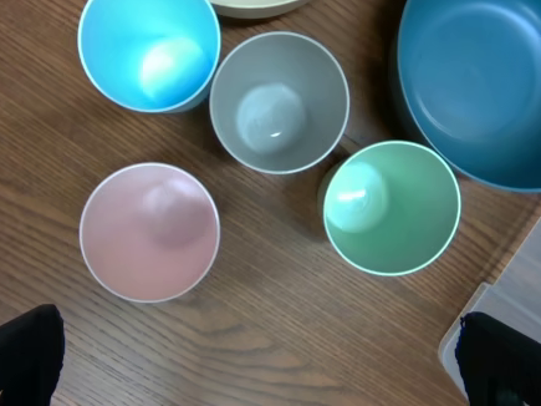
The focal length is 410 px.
Tell me the along-axis distance from the gripper's tips to the pink cup at (151, 227). (in m)
0.18 meters.
sideways offset the light blue cup at (151, 33) vs gripper
(in m)
Left by 0.08 meters.
How much does the wrist need to advance for the fingertips to be even with the green cup at (388, 196), in m?
0.20 meters.
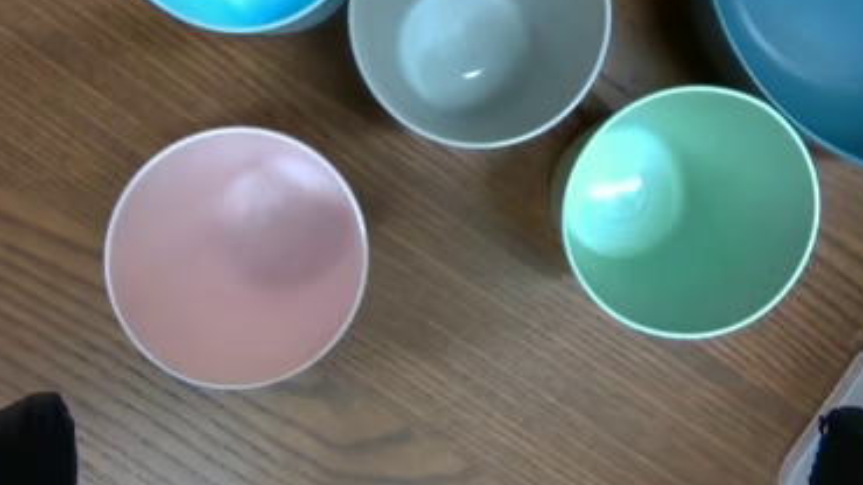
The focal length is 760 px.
Tell me the along-axis distance from the gripper's tips to the green cup at (684, 187). (in m)
0.20 meters.
sideways offset the green cup at (684, 187) vs gripper
(in m)
Right by 0.09 meters.
How much does the wrist need to advance for the fingertips to be even with the pink cup at (239, 252), in m?
0.18 meters.
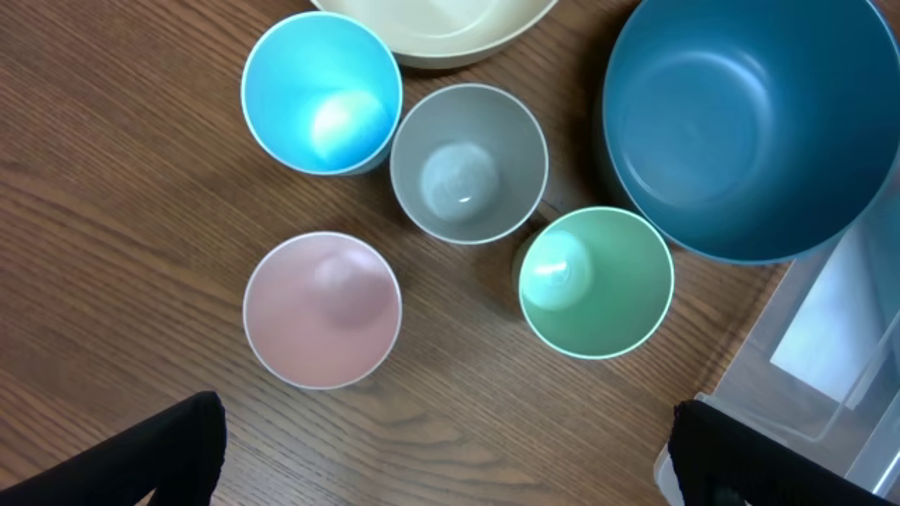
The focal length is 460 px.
Tell me the along-axis distance from the gripper's tips to the pink cup at (324, 307). (in m)
0.18 meters.
sideways offset the light blue cup at (319, 85) vs gripper
(in m)
Left by 0.08 meters.
How much does the wrist need to advance for the fingertips to be even with the green cup at (595, 269), in m?
0.20 meters.
